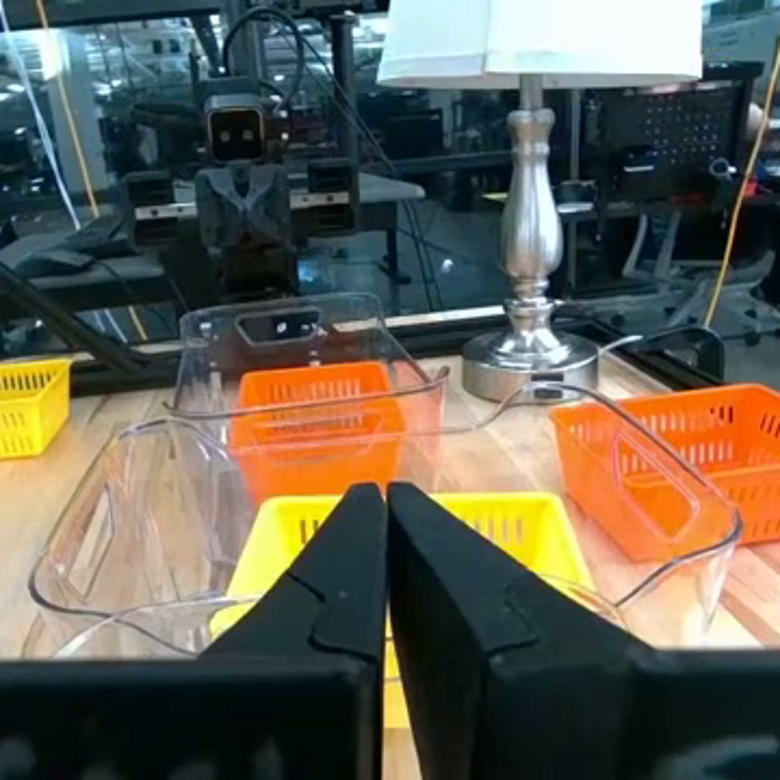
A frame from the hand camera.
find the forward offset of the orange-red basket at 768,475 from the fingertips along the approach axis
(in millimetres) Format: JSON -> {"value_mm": 246}
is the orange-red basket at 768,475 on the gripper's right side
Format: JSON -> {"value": true}
